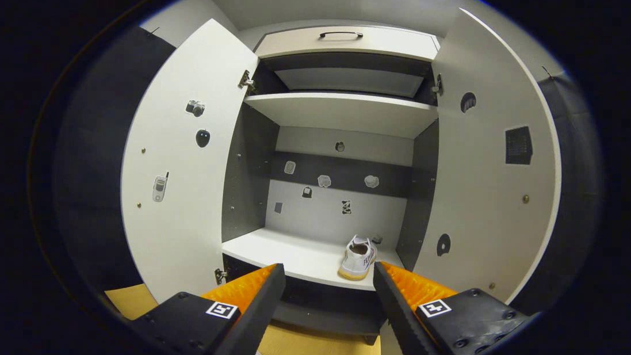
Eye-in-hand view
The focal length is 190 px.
<question>please estimate depth for the spot at pixel [377, 247]</question>
<answer>The spot at pixel [377, 247] sits about 56.5 cm away.</answer>
<question>Does the gap between the lens and the spot at pixel [439, 225] exceed 40 cm?</question>
<answer>no</answer>
<question>is the spot at pixel [331, 144] closer than 30 cm to the camera</question>
<answer>no</answer>
<question>Does the camera see the spot at pixel [450, 281] at a greater distance than the spot at pixel [417, 254]?</question>
<answer>no</answer>
<question>Let me know whether the spot at pixel [190, 183] is farther from the camera than 20 cm.</question>
<answer>yes</answer>
<question>Where along the depth axis is the spot at pixel [313, 317], counting from the camera?</question>
<answer>The camera is 36.3 cm from the spot at pixel [313, 317].</answer>
